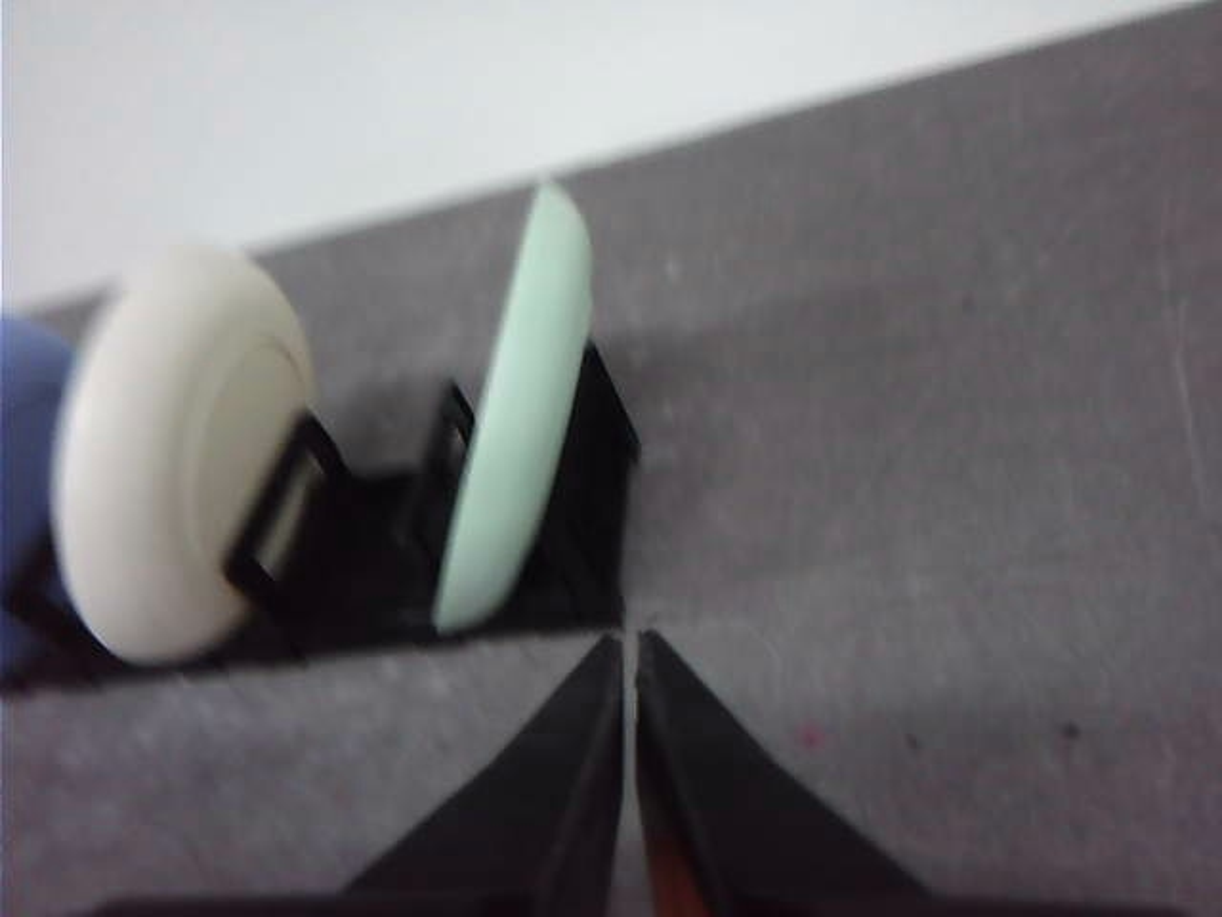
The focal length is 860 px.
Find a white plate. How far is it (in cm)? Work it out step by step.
Position in the image: (193, 381)
Edges: (109, 648), (233, 255)
Size in pixels = √((233 − 109)² + (648 − 255)²) = 412 px
True size ≈ 18.3 cm
Depth = focal length × true size ÷ size in pixels = 860 × 18.3 ÷ 412 = 38.2 cm
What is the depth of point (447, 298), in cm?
66.0
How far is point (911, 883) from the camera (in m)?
0.070
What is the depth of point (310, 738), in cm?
40.8
